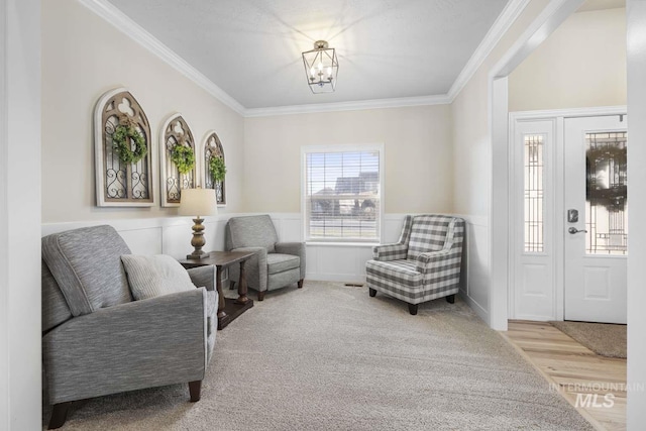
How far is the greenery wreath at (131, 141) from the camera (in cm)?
240.2
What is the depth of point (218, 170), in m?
3.764
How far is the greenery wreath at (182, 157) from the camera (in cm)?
306.6
